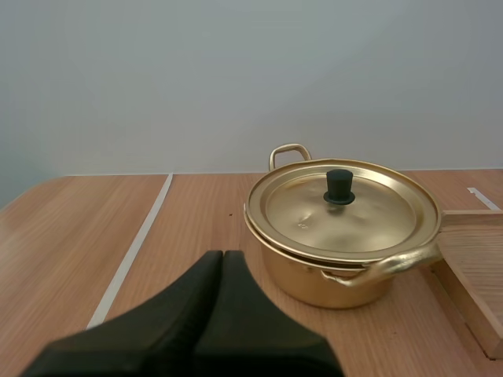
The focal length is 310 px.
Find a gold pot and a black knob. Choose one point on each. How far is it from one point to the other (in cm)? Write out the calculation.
Gold pot: at (341, 225), depth ≈ 25.2 cm
Black knob: at (339, 178), depth ≈ 26.6 cm
Gap in the image plane ≈ 3.9 cm
Depth gap = 26.6 - 25.2 = 1.4 cm
Total distance = √(gap in the image plane² + depth gap²) = √(3.9² + 1.4²) = 4.1 cm
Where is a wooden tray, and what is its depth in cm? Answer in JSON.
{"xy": [470, 271], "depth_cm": 28.9}
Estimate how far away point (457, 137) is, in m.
0.462
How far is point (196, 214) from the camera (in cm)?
40.3
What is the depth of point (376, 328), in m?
0.251
